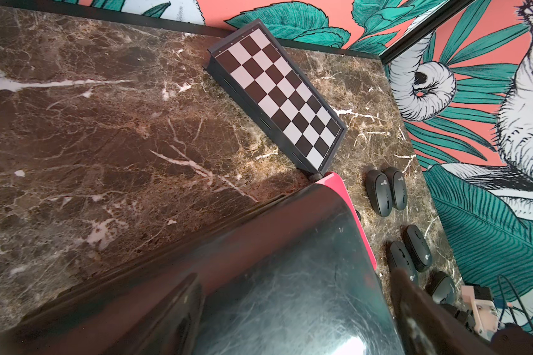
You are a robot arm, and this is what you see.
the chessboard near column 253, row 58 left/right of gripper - Left
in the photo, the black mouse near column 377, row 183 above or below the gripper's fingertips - Above
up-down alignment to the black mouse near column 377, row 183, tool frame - 14.5 cm down
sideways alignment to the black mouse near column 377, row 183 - 17.2 cm right
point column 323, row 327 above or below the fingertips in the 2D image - Below
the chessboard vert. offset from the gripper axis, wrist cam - 7.6 cm up
